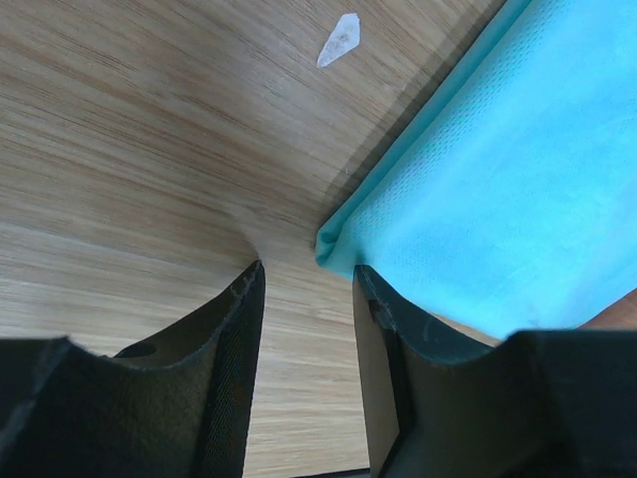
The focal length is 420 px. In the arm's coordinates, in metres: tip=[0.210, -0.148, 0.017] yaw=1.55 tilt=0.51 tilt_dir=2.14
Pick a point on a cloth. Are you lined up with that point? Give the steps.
Cloth: at (507, 212)
Spot straight below the gripper: (300, 259)
Offset right in the picture ≈ 0.091 m
Offset up in the picture ≈ 0.003 m
Picture right, in the arm's axes = (cos(yaw), sin(yaw)) = (cos(1.55), sin(1.55)) = (0.021, 1.000)
Picture up, in the arm's axes = (-sin(yaw), cos(yaw)) = (-1.000, 0.021)
Move = offset right × picture right + offset up × picture up = 0.091 × (0.021, 1.000) + 0.003 × (-1.000, 0.021) = (-0.001, 0.091) m
Target = tip + move = (0.210, -0.148) + (-0.001, 0.091) = (0.209, -0.057) m
Distance to move = √((-0.001)² + 0.091²) = 0.091 m
Lined up (within 0.02 m)? 0.091 ≥ 0.02, so no
